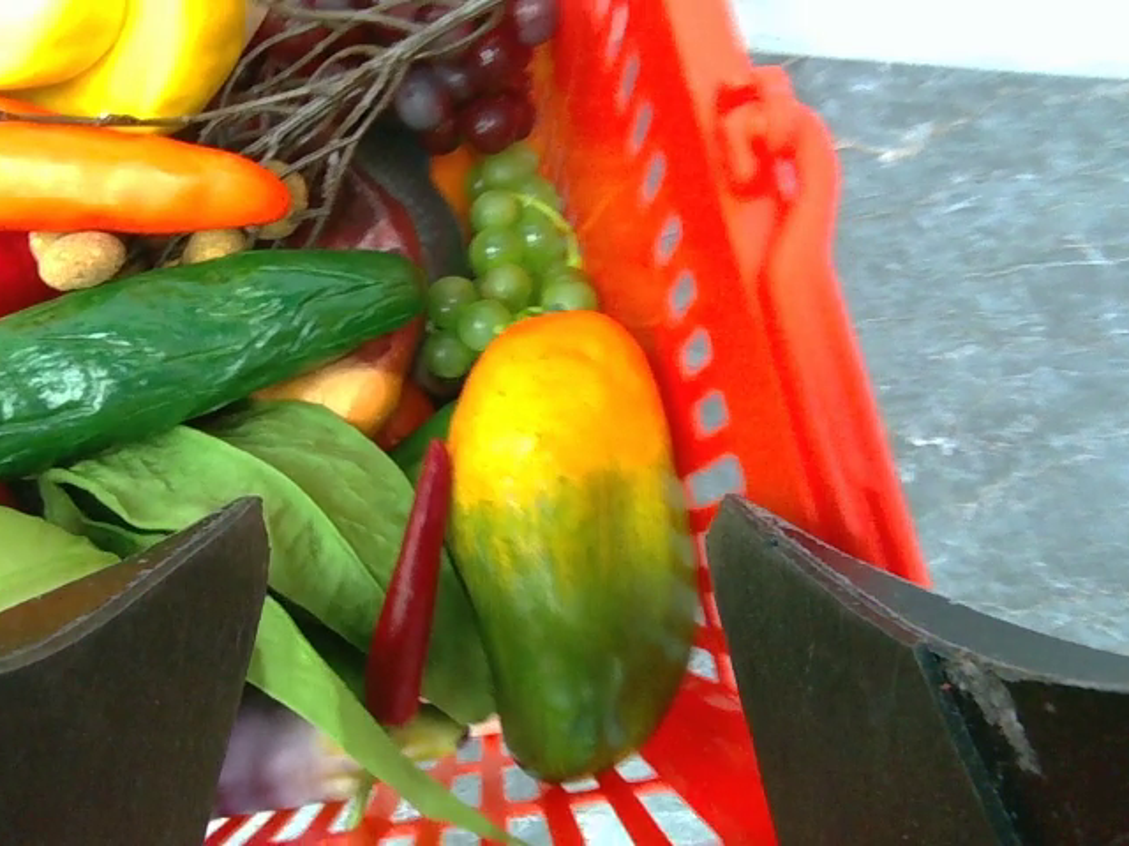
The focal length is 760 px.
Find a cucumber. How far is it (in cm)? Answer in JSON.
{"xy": [80, 374], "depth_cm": 19.7}
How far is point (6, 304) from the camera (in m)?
0.230
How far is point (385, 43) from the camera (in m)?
0.245
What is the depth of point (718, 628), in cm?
18.8
